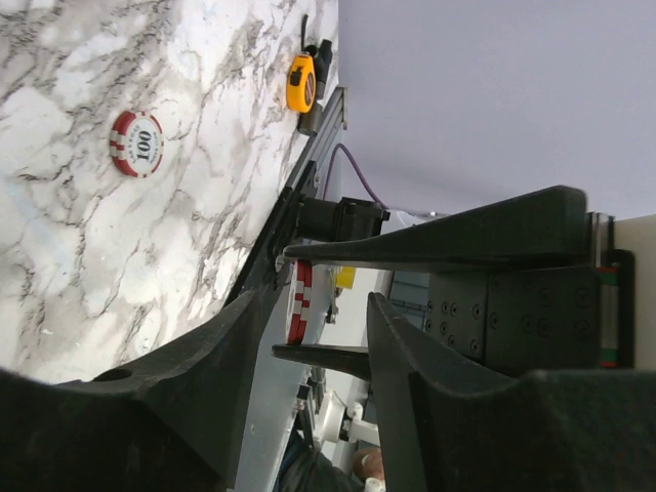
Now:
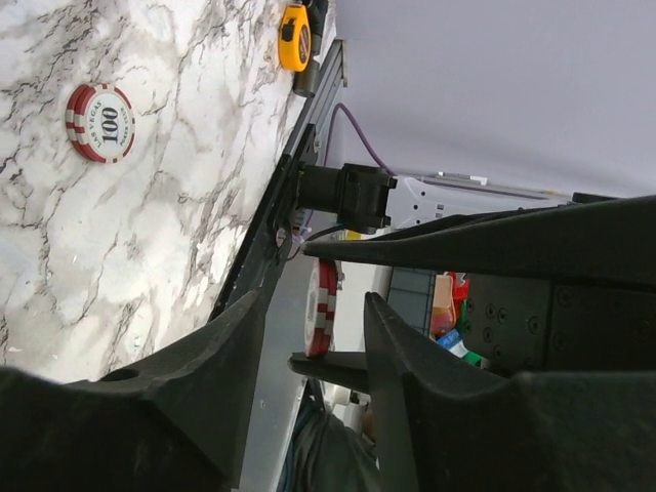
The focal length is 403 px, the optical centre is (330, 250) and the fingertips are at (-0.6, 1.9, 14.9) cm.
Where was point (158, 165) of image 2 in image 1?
[178, 184]
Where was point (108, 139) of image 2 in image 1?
[141, 157]
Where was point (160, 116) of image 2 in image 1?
[183, 142]
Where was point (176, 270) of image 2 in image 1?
[185, 281]
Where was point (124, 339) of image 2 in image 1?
[135, 339]
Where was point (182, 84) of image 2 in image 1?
[203, 117]
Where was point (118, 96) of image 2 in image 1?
[152, 122]
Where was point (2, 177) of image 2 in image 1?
[57, 181]
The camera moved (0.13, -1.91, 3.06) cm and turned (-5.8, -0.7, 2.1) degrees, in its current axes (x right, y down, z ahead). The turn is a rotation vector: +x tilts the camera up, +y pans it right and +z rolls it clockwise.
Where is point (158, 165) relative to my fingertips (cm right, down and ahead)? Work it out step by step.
In image 1: (178, 184)
Lens distortion: small
Corrected for the turn = (178, 184) rotated by (5.8, 0.7, -2.1) degrees = (177, 147)
Parallax in x = 177 - 158 = 19 px
Pixels from centre = 177 - 330 = -153 px
Depth = (focal length × move right - pixels from centre × move ahead) / parallax = (403 × 0.13 - (-153) × 3.06) / 19 = (52.39 - (-468.18)) / 19 = 520.57 / 19 = 27.4 cm
Right of the camera ≈ -11.8 cm
Down from the camera ≈ -5.9 cm
From the fingertips = (right, down, depth) - fingertips = (-11.8, -5.9, 27.4) - (-0.6, 1.9, 14.9) = (-11.2, -7.8, 12.5) cm
Between the fingers? no
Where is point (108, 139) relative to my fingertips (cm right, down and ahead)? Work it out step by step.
In image 1: (141, 157)
Lens distortion: small
Corrected for the turn = (141, 157) rotated by (5.8, 0.7, -2.1) degrees = (138, 121)
Parallax in x = 138 - 108 = 30 px
Pixels from centre = 138 - 330 = -192 px
Depth = (focal length × move right - pixels from centre × move ahead) / parallax = (403 × 0.13 - (-192) × 3.06) / 30 = (52.39 - (-587.52)) / 30 = 639.91 / 30 = 21.3 cm
Right of the camera ≈ -11.9 cm
Down from the camera ≈ -5.9 cm
From the fingertips = (right, down, depth) - fingertips = (-11.9, -5.9, 21.3) - (-0.6, 1.9, 14.9) = (-11.3, -7.8, 6.4) cm
Between the fingers? no
